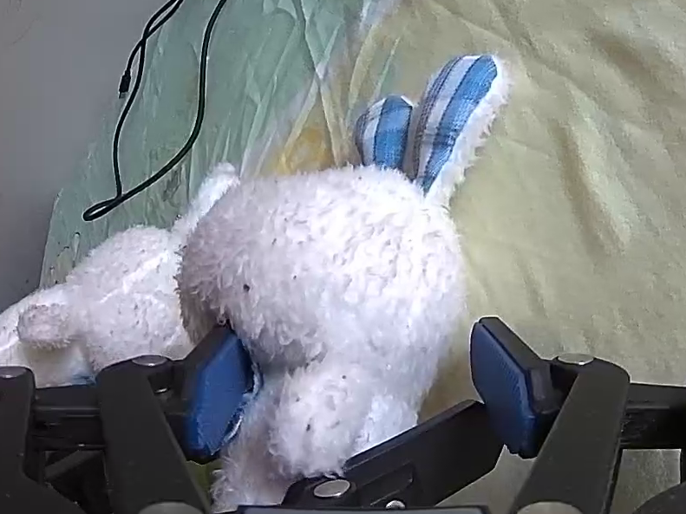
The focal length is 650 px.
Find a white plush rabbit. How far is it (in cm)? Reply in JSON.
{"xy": [336, 274], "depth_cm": 12.4}
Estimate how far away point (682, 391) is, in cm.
8.7
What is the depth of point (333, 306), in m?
0.122
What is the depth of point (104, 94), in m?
0.663
